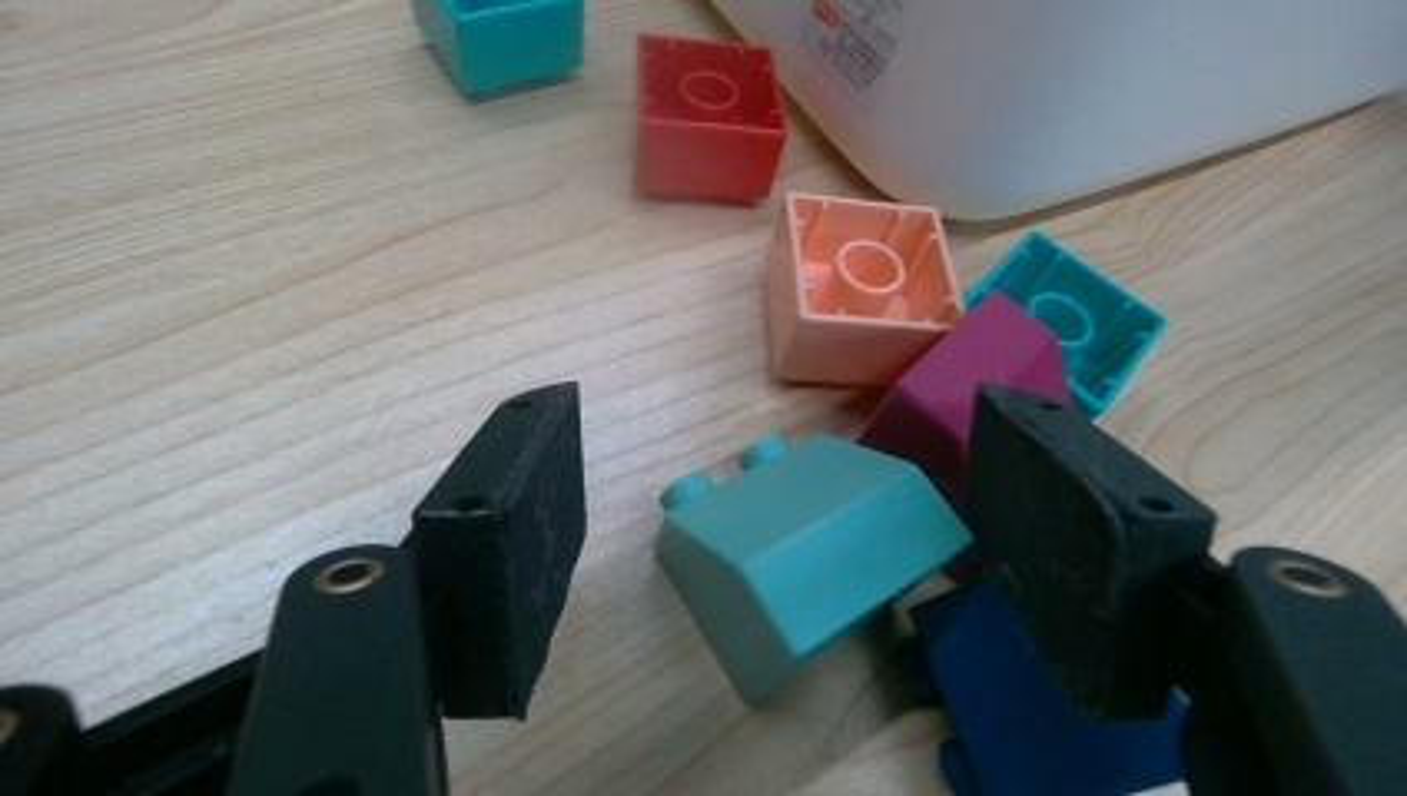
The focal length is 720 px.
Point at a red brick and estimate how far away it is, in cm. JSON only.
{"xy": [711, 111], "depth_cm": 15.5}
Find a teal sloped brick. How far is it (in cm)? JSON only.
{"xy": [808, 555], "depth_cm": 8.2}
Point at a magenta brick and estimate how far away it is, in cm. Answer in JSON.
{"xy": [970, 379], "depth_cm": 11.3}
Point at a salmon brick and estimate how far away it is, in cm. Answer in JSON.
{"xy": [861, 286], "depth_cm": 13.3}
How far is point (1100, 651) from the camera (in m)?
0.070
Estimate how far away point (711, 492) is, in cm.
9.9
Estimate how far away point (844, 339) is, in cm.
13.0
